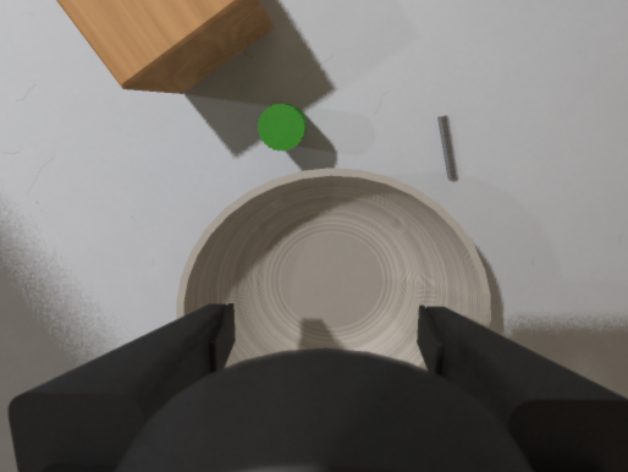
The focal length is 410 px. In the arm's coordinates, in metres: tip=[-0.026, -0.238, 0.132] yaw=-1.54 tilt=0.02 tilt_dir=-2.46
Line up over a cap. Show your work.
Cap: pixel (282, 126)
Going straight down, the gripper lands at: (325, 255)
Offset right in the image: about -0.018 m
Offset up in the image: about 0.065 m
Image right, in the arm's axes = (cos(yaw), sin(yaw)) = (cos(-1.54), sin(-1.54)) = (0.031, -1.000)
Image up, in the arm's axes = (-sin(yaw), cos(yaw)) = (1.000, 0.031)
Move = offset right * image right + offset up * image up = -0.018 * (0.031, -1.000) + 0.065 * (1.000, 0.031) = (0.064, 0.020) m
Target = tip + move = (-0.026, -0.238) + (0.064, 0.020) = (0.038, -0.218) m
Distance to move = sqrt(0.064^2 + 0.020^2) = 0.067 m
Lined up before moving (within 0.02 m)? 0.067 >= 0.02, so no
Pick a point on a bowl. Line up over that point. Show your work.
Bowl: pixel (334, 265)
Going straight down, the gripper lands at: (325, 255)
Offset right in the image: about 0.004 m
Offset up in the image: about -0.006 m
Image right, in the arm's axes = (cos(yaw), sin(yaw)) = (cos(-1.54), sin(-1.54)) = (0.031, -1.000)
Image up, in the arm's axes = (-sin(yaw), cos(yaw)) = (1.000, 0.031)
Move = offset right * image right + offset up * image up = 0.004 * (0.031, -1.000) + (-0.006) * (1.000, 0.031) = (-0.006, -0.004) m
Target = tip + move = (-0.026, -0.238) + (-0.006, -0.004) = (-0.032, -0.242) m
Distance to move = sqrt((-0.006)^2 + (-0.004)^2) = 0.007 m
Lined up before moving (within 0.02 m)? 0.007 < 0.02, so yes
